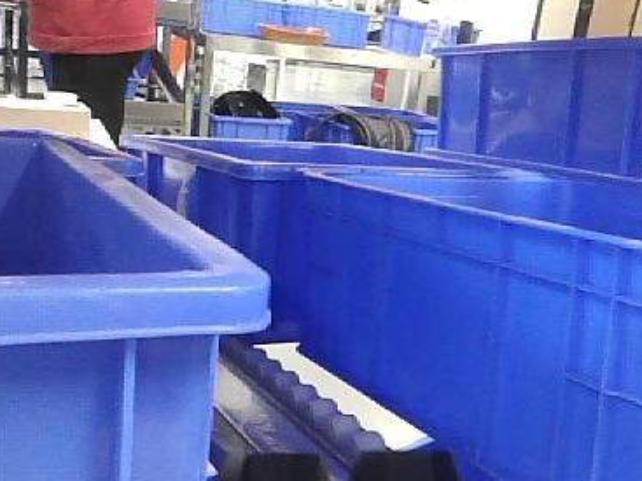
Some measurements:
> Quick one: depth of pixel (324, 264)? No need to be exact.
Roughly 71 centimeters from the viewpoint.
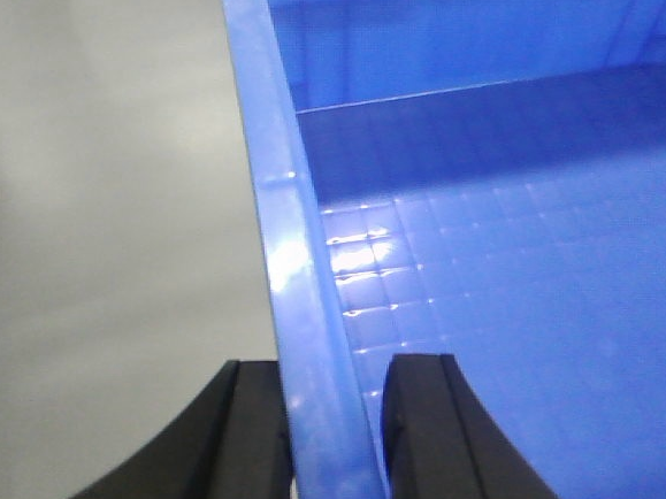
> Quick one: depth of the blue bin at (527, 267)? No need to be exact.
Roughly 29 centimeters from the viewpoint.
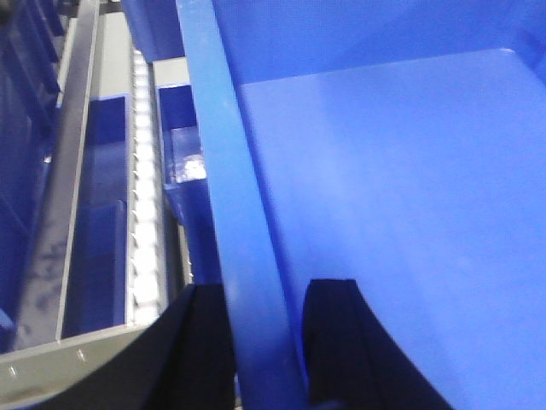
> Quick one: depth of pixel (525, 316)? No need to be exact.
Roughly 28 centimeters from the viewpoint.
